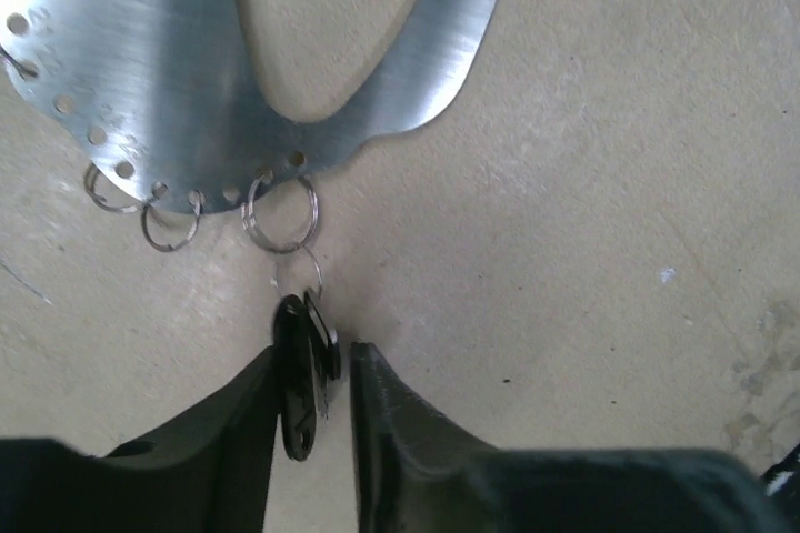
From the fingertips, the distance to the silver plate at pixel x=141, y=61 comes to four inches.
